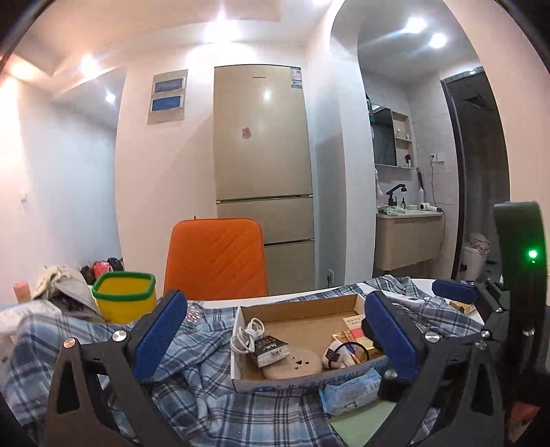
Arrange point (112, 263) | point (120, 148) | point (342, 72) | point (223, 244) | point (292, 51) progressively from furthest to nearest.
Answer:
point (112, 263), point (292, 51), point (120, 148), point (342, 72), point (223, 244)

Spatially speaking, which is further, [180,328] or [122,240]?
[122,240]

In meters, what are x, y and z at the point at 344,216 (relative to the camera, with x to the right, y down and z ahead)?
(0.451, -0.087, 1.302)

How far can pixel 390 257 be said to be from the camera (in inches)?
54.18

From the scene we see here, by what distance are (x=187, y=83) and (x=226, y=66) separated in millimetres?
655

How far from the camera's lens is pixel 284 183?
1098 millimetres

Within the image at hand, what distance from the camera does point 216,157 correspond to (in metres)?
1.01

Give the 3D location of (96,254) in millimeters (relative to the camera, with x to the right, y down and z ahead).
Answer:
(-2586, 362, 2249)

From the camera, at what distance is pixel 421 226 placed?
4.565ft

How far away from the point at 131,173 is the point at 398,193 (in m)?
2.36

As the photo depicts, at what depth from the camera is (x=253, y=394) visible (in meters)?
0.20

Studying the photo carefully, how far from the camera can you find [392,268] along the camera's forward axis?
55.46 inches

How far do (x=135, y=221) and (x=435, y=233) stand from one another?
8.276 ft

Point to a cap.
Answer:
(69, 292)

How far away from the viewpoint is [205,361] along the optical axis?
0.26 meters

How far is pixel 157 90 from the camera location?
128.5 centimetres

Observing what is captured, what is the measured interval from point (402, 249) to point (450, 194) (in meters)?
0.83

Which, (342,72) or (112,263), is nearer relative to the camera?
(342,72)
